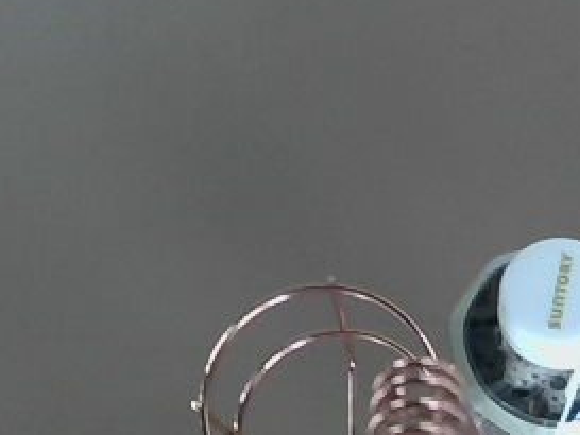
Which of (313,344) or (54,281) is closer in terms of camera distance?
(313,344)

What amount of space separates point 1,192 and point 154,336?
146 mm

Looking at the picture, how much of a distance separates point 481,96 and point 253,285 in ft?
0.572

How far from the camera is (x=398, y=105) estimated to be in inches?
23.20

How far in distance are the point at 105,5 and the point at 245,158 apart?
0.147 m

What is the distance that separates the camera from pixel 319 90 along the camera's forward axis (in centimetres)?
60.4

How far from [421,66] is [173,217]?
6.97 inches

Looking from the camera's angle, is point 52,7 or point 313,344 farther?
point 52,7

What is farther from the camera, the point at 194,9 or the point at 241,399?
the point at 194,9

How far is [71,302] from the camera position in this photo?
621 millimetres

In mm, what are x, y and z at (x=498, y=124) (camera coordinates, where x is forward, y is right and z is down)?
(571, 121, -54)

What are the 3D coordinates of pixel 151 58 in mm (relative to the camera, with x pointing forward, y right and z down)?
(640, -88, -102)

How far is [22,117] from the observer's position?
65.7 cm

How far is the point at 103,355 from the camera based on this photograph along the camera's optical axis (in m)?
0.608

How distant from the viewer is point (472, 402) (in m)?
0.363

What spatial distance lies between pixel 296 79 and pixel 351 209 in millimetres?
90

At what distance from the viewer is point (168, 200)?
2.024 ft

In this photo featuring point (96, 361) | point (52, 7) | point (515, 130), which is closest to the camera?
point (515, 130)

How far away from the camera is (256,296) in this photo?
0.590 metres

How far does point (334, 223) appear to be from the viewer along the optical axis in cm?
58.5

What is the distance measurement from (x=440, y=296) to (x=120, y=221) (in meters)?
0.207

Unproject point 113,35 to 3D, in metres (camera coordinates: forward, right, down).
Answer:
(0.651, -0.114, -0.119)

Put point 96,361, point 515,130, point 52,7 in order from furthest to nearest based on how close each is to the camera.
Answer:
point 52,7, point 96,361, point 515,130
